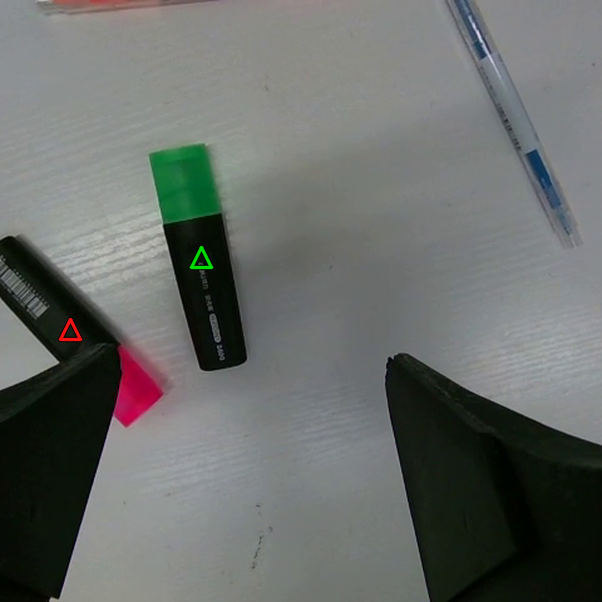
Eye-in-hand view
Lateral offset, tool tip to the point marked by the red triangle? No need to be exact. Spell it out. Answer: Left nine centimetres.
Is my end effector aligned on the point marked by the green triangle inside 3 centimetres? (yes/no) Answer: No.
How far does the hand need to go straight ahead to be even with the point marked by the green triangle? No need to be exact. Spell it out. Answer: Eight centimetres.
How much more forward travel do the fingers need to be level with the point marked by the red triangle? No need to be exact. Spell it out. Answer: Five centimetres.
